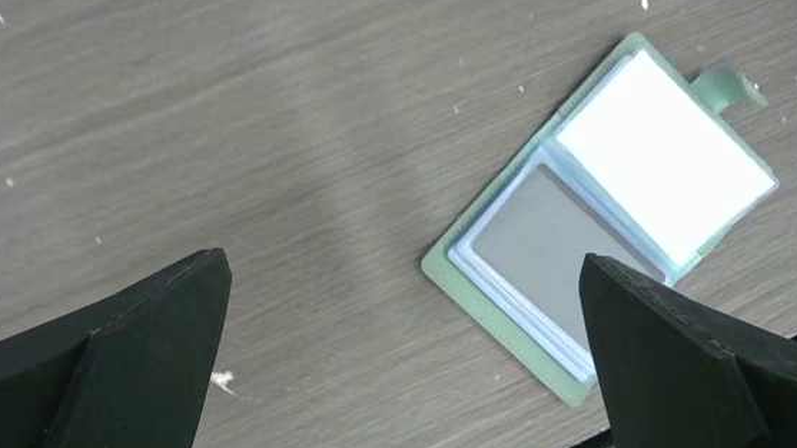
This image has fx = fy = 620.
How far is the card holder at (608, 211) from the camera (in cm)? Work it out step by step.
Physical span: about 17.2 cm
Edge pixels: (495, 336), (736, 72)
Span in pixels = sqrt((736 - 495)^2 + (336 - 72)^2) = 357 px
Distance from the camera = focal length * physical span / span in pixels = 620 * 17.2 / 357 = 29.9 cm
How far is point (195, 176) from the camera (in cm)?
28.2
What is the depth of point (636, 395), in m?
0.113
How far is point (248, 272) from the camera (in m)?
0.283
